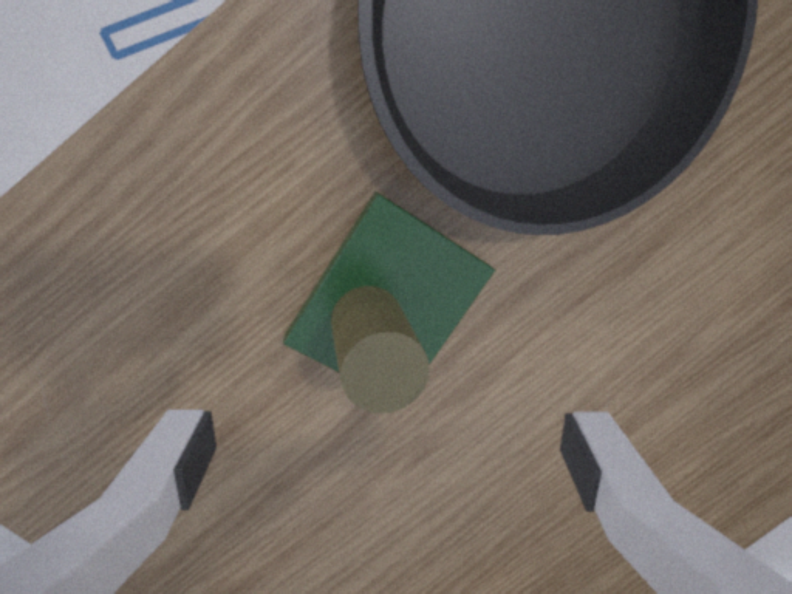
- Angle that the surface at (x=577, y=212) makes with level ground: 81°
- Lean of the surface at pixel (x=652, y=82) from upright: 90°
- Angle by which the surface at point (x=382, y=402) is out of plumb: 90°
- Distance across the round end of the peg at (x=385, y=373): 2.7 cm
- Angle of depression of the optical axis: 69°
